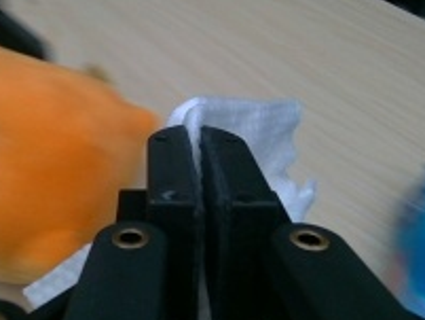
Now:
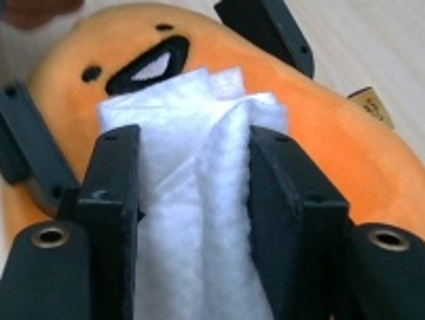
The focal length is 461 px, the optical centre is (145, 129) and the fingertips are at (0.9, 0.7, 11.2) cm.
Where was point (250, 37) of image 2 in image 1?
[11, 47]
